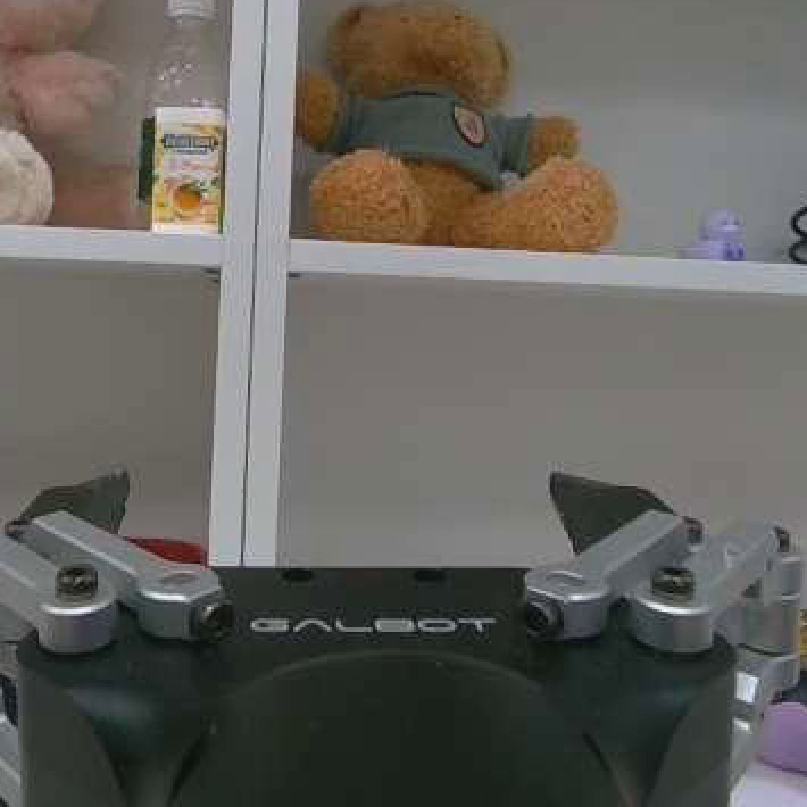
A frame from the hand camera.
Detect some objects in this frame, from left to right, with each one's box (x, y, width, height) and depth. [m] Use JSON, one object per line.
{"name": "brown teddy bear", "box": [296, 0, 322, 252], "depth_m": 0.632}
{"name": "small purple duck", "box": [682, 209, 64, 52], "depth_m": 0.619}

